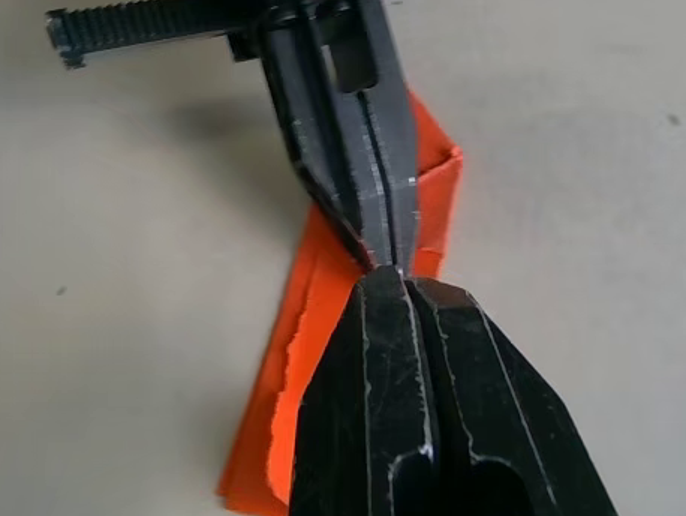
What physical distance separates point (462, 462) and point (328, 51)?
0.370 ft

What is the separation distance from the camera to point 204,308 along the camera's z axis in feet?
0.47

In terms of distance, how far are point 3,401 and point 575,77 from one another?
0.19 m

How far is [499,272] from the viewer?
15.4cm

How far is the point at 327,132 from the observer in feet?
0.48

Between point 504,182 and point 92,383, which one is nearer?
point 92,383

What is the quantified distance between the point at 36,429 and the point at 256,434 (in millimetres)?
46

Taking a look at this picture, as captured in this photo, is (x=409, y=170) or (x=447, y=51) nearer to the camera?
(x=409, y=170)

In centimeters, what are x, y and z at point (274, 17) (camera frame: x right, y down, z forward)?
(-1.6, -5.7, 13.6)

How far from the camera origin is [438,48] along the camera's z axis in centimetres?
18.7

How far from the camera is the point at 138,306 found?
0.14m

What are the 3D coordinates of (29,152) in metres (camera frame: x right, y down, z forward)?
(-0.084, -0.028, 0.157)

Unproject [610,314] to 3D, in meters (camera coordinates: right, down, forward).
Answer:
(0.071, 0.015, 0.154)

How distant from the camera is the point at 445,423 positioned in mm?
64

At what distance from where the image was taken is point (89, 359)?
136mm

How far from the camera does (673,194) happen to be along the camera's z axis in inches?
6.83

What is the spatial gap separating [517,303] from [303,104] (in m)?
0.07

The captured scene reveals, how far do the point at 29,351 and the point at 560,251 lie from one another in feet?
0.45

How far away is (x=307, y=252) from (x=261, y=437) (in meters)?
0.05

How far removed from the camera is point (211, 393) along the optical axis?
0.14 metres

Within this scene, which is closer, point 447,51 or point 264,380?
point 264,380
